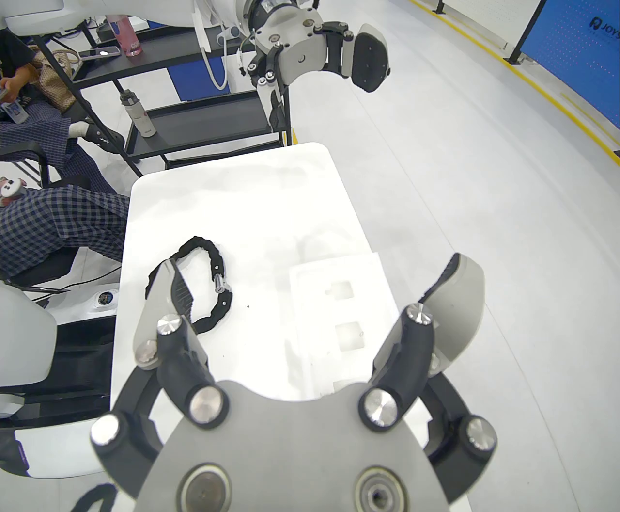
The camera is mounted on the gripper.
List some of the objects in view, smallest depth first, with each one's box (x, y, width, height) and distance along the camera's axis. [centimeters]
- pink water bottle: [106, 15, 36, 42]; 78.1 cm
- smartphone: [78, 46, 43, 15]; 84.4 cm
- white water bottle: [120, 90, 36, 48]; 97.4 cm
- black shoe: [83, 120, 42, 34]; 99.4 cm

